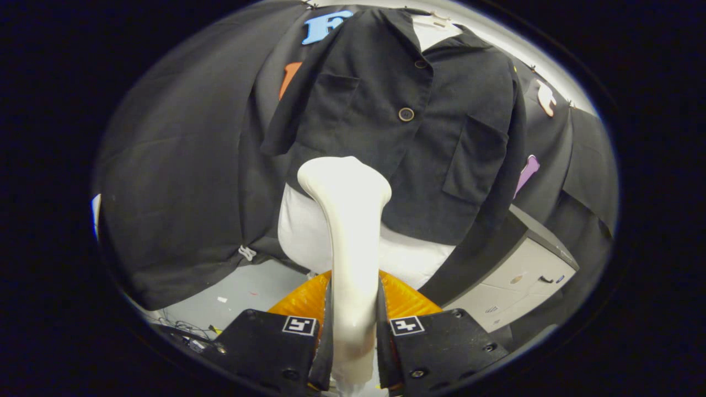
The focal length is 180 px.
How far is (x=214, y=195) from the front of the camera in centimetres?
70.1

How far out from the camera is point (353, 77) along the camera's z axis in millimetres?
216

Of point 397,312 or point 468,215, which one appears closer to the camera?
point 397,312

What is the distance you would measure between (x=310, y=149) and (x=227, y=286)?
47.76 inches

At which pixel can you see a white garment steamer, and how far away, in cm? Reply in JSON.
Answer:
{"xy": [348, 220], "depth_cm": 12.8}

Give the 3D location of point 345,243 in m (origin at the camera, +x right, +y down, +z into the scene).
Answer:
(-0.009, 0.034, 0.121)

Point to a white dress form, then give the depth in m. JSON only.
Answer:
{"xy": [408, 256], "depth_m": 0.278}

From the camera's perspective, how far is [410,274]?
281 mm

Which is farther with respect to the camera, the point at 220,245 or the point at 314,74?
the point at 220,245

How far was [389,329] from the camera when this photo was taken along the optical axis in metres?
0.061

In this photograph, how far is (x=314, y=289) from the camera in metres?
0.104

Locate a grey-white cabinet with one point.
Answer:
(524, 275)

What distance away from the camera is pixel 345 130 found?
24.2 cm

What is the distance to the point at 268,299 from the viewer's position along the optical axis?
841 millimetres

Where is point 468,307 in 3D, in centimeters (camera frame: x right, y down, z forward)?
(28.8, 31.8, 30.8)

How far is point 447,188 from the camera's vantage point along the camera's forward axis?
248mm

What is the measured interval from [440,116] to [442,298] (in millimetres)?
467

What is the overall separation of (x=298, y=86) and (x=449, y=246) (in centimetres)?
42.1

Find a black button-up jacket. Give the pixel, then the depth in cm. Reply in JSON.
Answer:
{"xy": [408, 132], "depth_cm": 22.9}

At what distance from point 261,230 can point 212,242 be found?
0.389 meters

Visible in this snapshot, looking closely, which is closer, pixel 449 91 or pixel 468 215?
pixel 449 91
